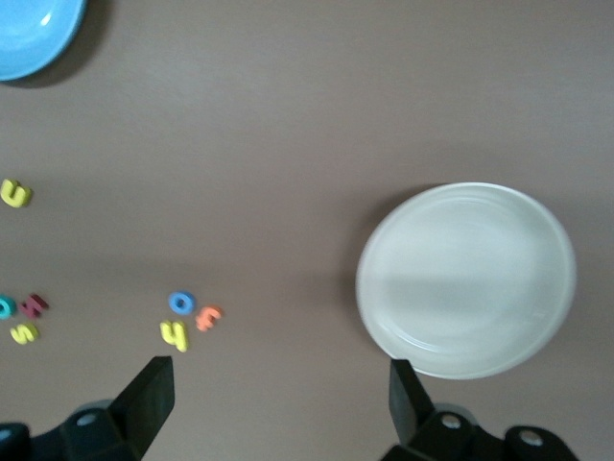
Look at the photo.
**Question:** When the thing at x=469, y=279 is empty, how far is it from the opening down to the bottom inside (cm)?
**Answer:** 1.9 centimetres

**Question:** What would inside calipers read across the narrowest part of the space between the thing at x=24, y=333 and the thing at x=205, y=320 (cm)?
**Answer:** 19.5 centimetres

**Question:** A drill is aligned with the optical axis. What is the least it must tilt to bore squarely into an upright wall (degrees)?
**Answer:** 76 degrees

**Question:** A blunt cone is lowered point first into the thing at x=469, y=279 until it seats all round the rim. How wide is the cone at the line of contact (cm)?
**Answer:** 19.0 centimetres

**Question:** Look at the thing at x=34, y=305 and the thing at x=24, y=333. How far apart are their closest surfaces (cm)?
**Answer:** 1.3 centimetres

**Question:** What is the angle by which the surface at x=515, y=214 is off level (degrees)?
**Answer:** 29 degrees

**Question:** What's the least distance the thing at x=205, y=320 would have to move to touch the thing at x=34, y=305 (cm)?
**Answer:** 17.7 centimetres

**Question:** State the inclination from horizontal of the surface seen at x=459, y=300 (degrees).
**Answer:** 1 degree

